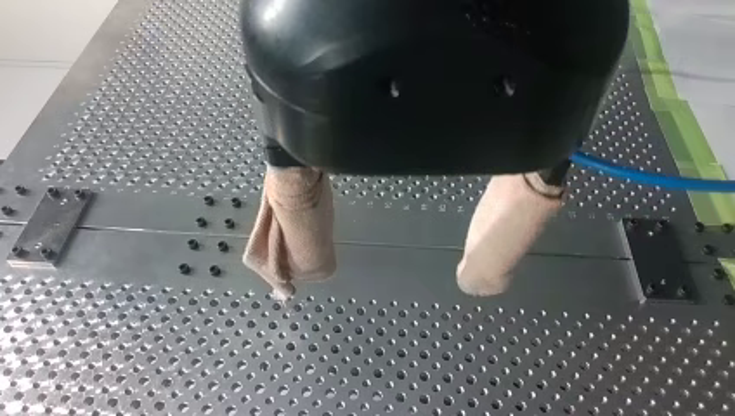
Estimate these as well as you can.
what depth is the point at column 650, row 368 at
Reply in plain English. The camera sees the point at column 650, row 368 at a depth of 463 millimeters.
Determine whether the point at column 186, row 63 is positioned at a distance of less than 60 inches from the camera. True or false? true
